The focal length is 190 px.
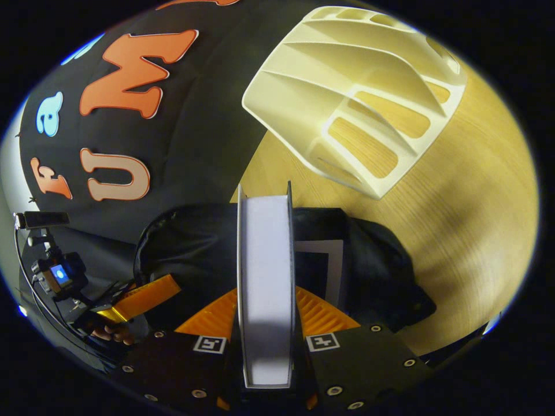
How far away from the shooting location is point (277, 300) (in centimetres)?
10.2

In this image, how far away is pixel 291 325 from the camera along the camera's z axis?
3.63 inches

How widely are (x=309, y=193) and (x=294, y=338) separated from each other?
0.337 m

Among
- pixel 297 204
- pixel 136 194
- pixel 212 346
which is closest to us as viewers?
pixel 212 346

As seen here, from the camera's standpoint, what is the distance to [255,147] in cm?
64.4

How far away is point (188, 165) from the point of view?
0.595 m

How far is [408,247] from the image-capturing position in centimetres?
21.7

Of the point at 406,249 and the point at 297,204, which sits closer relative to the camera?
the point at 406,249

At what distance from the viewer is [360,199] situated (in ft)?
0.946

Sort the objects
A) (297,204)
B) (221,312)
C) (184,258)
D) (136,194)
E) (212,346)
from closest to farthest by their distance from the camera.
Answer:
(212,346) < (221,312) < (184,258) < (297,204) < (136,194)

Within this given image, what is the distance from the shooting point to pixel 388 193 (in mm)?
256

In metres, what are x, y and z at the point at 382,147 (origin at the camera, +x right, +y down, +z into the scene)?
(0.167, -0.108, 0.243)

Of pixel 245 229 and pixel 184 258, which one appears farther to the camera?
pixel 184 258

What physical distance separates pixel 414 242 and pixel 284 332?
232mm

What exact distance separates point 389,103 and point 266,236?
12.25 inches

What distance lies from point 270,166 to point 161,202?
0.507 metres

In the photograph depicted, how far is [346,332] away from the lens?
0.214ft

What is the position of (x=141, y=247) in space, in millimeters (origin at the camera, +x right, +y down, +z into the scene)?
(-151, 50, 161)

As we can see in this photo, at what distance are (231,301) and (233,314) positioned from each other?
0.017m

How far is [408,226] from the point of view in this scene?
0.226 meters

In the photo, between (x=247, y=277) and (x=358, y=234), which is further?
(x=358, y=234)

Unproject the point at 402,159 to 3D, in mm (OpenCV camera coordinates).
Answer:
(186, -81, 219)

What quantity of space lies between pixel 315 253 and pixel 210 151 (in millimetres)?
522
